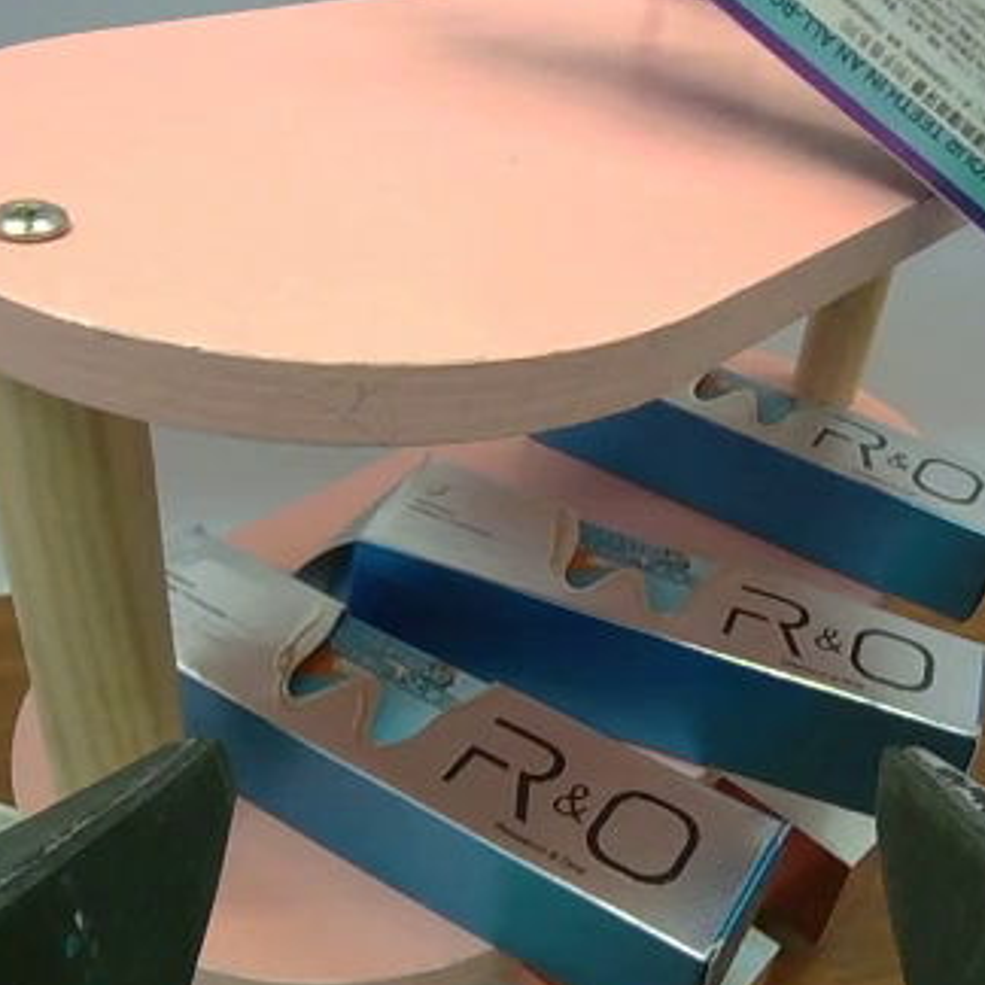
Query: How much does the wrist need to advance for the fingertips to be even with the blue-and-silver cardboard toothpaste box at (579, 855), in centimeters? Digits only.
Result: 5.3
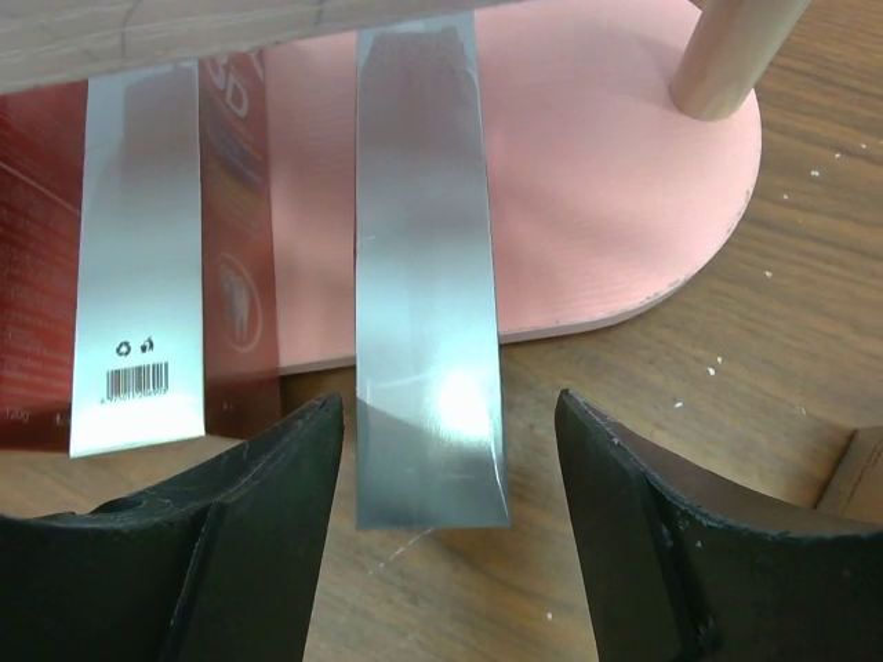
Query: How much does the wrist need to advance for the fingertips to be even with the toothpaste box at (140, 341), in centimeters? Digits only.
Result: 1.7
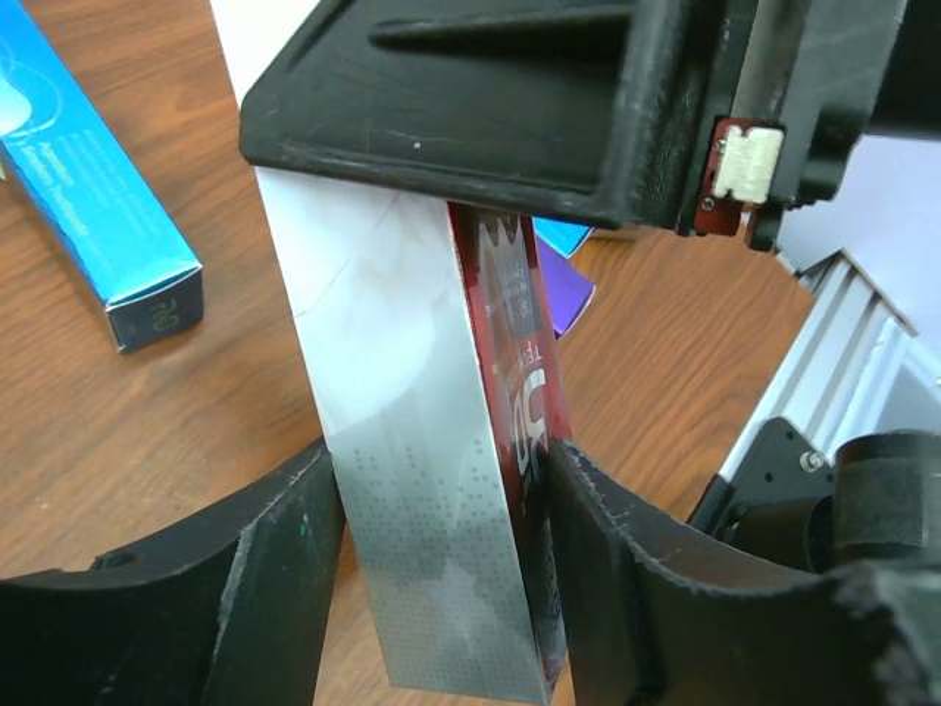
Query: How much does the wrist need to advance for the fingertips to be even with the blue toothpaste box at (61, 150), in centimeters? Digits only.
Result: 13.4
